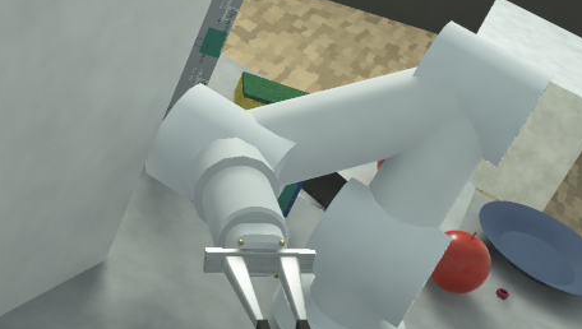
Relative to the camera, the plate at pixel (545, 249) sits at a depth of 140.6 cm.
Relative to the camera, pixel (382, 142) sits at a depth of 99.0 cm.
Relative to the camera, pixel (335, 161) sits at a depth of 98.6 cm.
Relative to the camera, pixel (420, 202) sits at a depth of 99.4 cm.
Relative to the camera, pixel (366, 288) sits at a depth of 98.6 cm.
